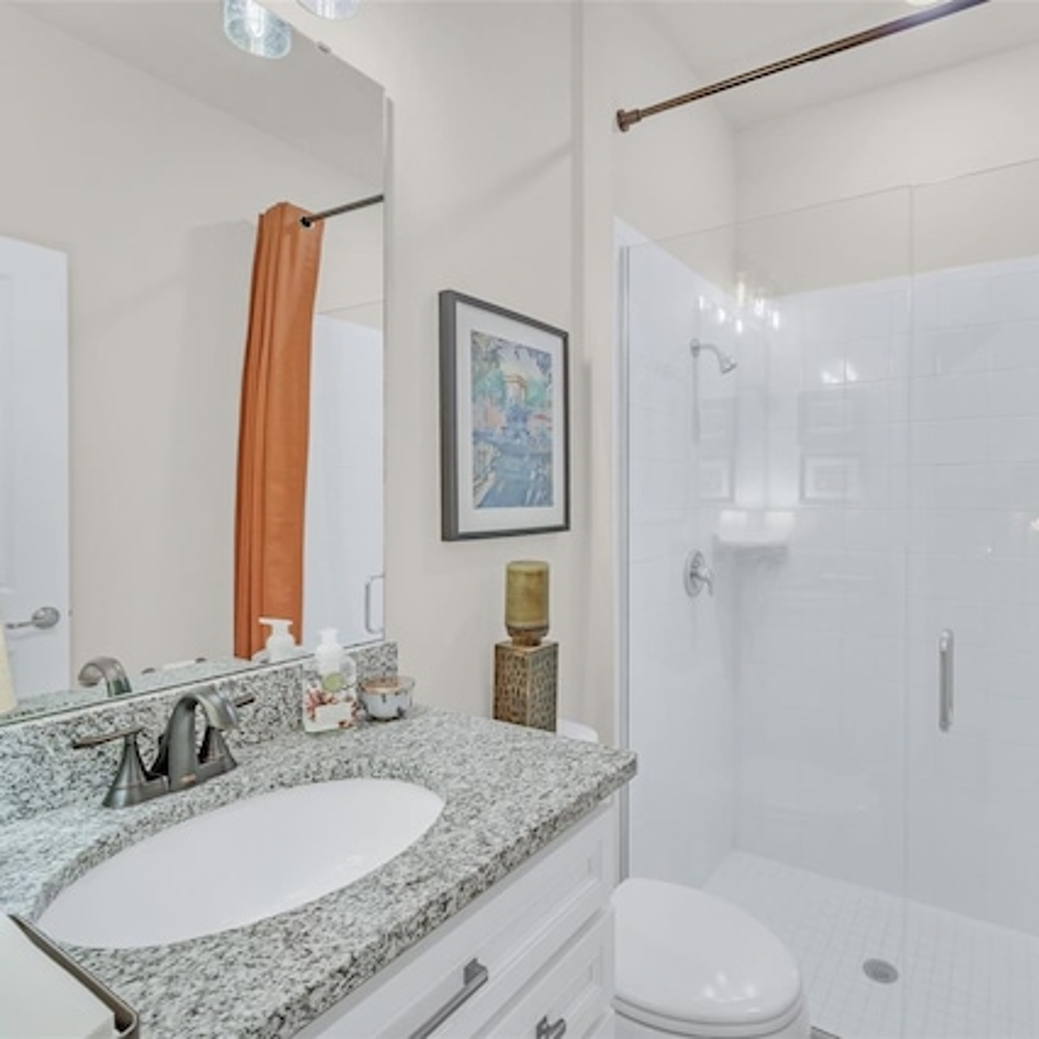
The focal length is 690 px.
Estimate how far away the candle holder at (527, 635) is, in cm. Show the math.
Edges: (529, 560), (525, 727)
Real size ≈ 34.6 cm
Size in pixels = √((529 - 525)² + (727 - 560)²) = 167 px
Distance = focal length · real size / size in pixels = 690 · 34.6 / 167 = 143.0 cm
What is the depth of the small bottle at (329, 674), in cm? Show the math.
Edges: (329, 628), (329, 732)
Real size ≈ 16.8 cm
Size in pixels = 732 - 628 = 104 px
Distance = focal length · real size / size in pixels = 690 · 16.8 / 104 = 111.5 cm
